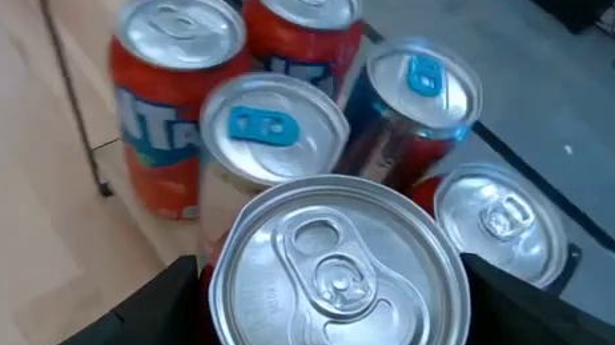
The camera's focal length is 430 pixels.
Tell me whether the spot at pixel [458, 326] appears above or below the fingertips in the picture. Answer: Below
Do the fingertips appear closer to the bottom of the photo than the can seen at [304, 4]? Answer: Yes
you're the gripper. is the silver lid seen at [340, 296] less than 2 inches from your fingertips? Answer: Yes
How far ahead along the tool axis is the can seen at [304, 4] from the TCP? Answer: Around 13.6 centimetres
